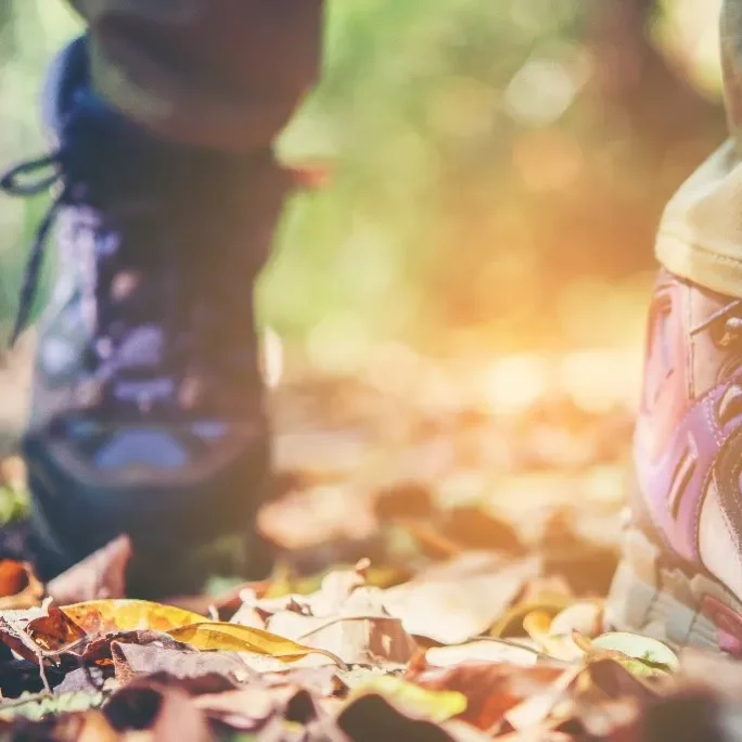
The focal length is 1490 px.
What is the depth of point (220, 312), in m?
0.92
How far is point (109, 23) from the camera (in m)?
0.86
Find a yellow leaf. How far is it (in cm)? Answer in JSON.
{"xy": [244, 641], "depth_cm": 67.0}
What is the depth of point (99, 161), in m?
0.88
